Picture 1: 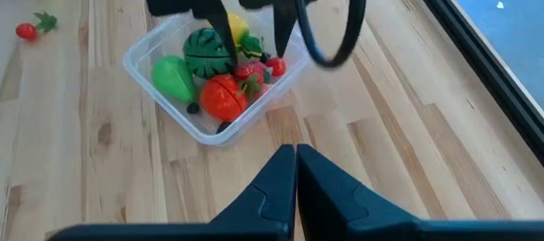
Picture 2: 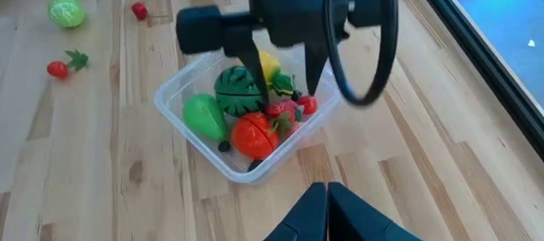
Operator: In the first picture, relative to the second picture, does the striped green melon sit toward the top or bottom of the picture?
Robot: Top
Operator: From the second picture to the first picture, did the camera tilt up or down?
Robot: Down
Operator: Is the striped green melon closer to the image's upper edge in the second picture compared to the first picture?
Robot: No
